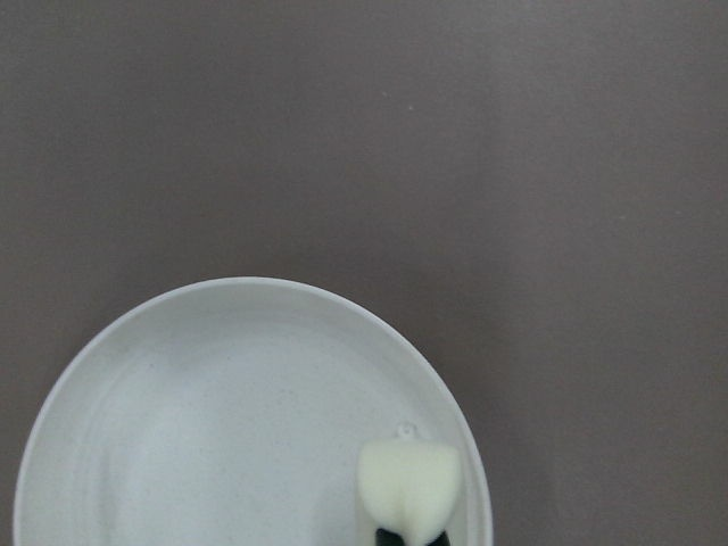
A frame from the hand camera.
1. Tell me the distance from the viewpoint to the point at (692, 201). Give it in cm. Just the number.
23.1
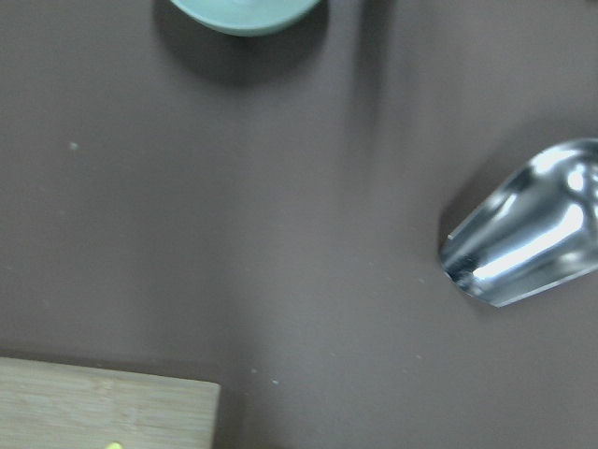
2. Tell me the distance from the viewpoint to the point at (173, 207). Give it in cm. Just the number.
33.9
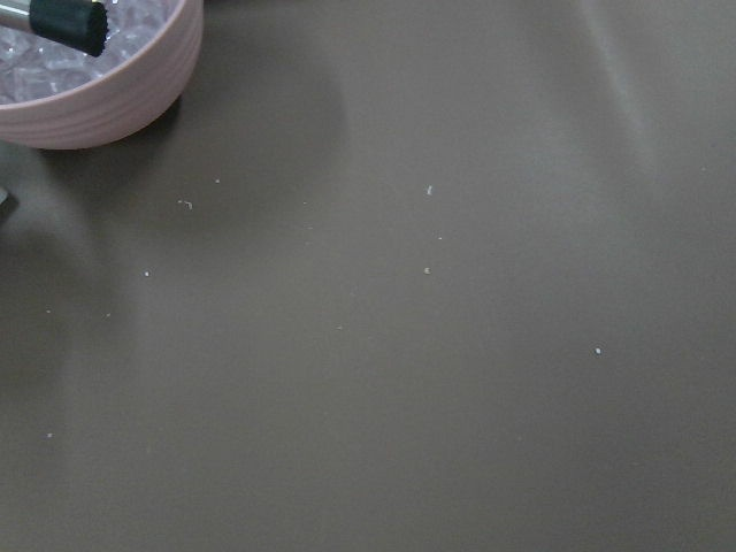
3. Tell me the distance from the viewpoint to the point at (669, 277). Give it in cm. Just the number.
34.0
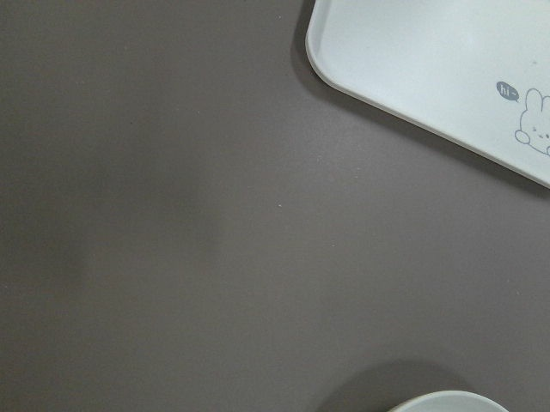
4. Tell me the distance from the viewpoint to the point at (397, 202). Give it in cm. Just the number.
31.0
